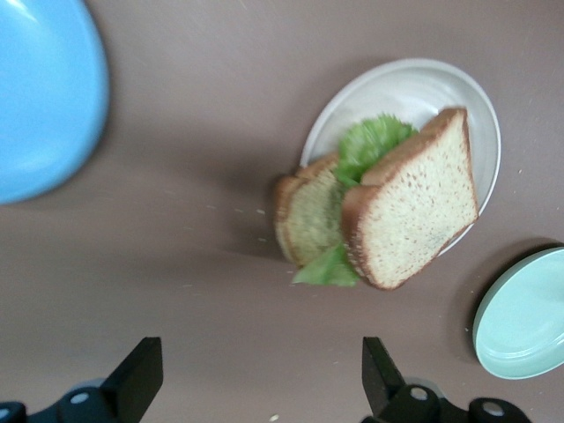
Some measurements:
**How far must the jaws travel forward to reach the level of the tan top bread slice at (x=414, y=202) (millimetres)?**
Something like 97 mm.

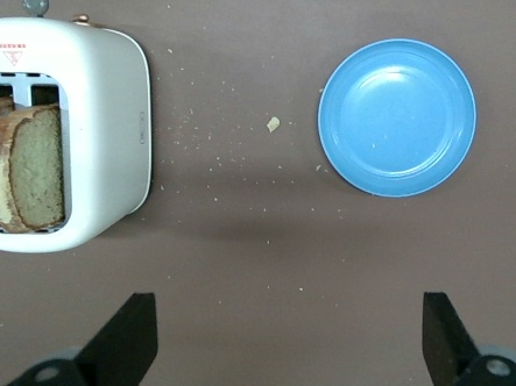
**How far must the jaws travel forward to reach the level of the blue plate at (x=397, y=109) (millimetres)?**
Something like 420 mm.

